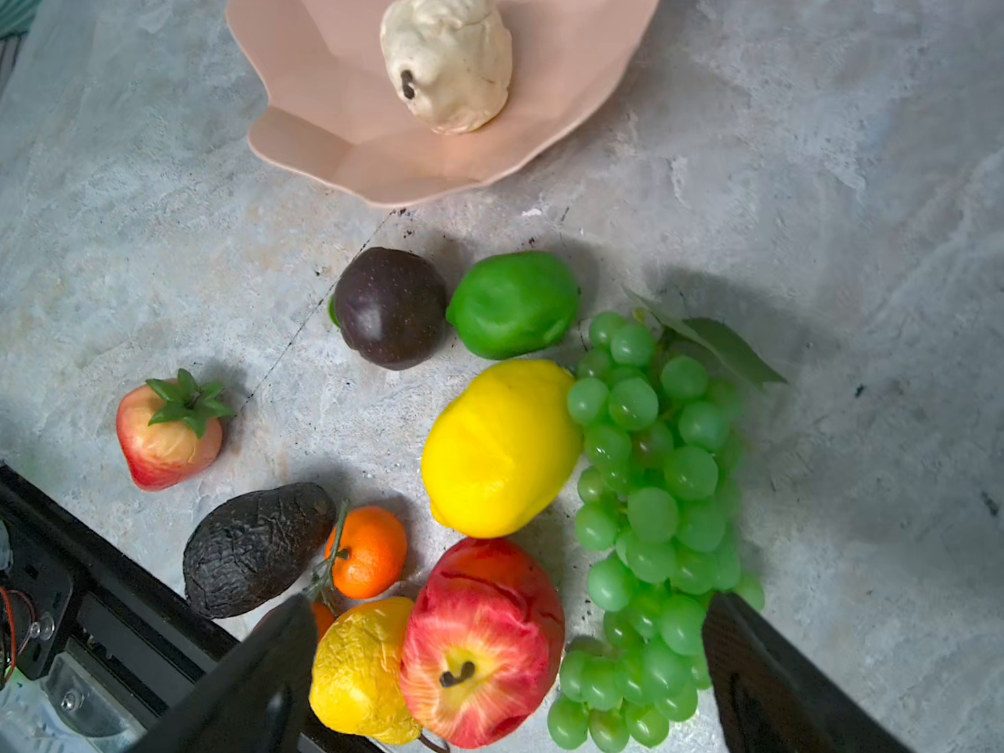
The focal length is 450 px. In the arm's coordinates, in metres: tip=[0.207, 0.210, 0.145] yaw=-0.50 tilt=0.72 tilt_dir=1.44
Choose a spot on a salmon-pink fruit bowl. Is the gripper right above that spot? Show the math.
Salmon-pink fruit bowl: at (339, 132)
Spot straight below the gripper: (576, 536)
Gap right in the image ~ -0.139 m
Gap up in the image ~ 0.212 m
Image right, in the arm's axes = (cos(yaw), sin(yaw)) = (cos(-0.50), sin(-0.50)) = (0.878, -0.479)
Image up, in the arm's axes = (-sin(yaw), cos(yaw)) = (0.479, 0.878)
Move = gap right * image right + gap up * image up = -0.139 * (0.878, -0.479) + 0.212 * (0.479, 0.878) = (-0.020, 0.253) m
New position = tip + move = (0.207, 0.210) + (-0.020, 0.253) = (0.187, 0.463) m
Distance to move = sqrt((-0.020)**2 + 0.253**2) = 0.254 m
Lined up (within 0.02 m)? 0.254 >= 0.02, so no
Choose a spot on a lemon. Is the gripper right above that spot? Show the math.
Lemon: at (500, 454)
Spot straight below the gripper: (576, 536)
Gap right in the image ~ -0.026 m
Gap up in the image ~ 0.031 m
Image right, in the arm's axes = (cos(yaw), sin(yaw)) = (cos(-0.50), sin(-0.50)) = (0.878, -0.479)
Image up, in the arm's axes = (-sin(yaw), cos(yaw)) = (0.479, 0.878)
Move = gap right * image right + gap up * image up = -0.026 * (0.878, -0.479) + 0.031 * (0.479, 0.878) = (-0.008, 0.040) m
New position = tip + move = (0.207, 0.210) + (-0.008, 0.040) = (0.199, 0.250) m
Distance to move = sqrt((-0.008)**2 + 0.040**2) = 0.041 m
Lined up (within 0.02 m)? 0.041 >= 0.02, so no
